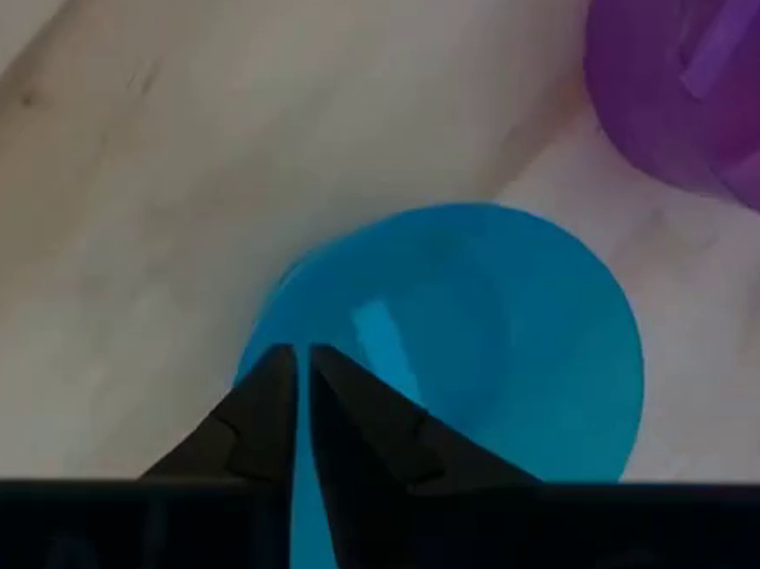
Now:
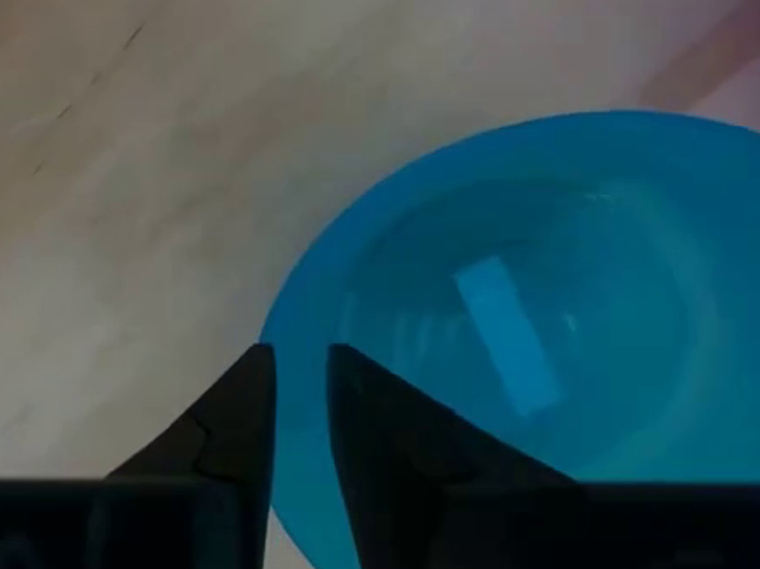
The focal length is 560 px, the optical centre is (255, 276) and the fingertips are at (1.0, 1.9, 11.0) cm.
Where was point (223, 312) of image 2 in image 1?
[191, 357]
